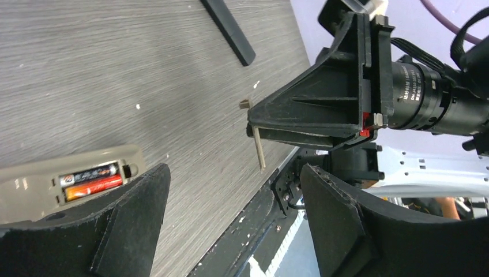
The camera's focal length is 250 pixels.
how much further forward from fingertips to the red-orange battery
10mm
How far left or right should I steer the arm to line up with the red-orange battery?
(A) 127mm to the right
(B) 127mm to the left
(B)
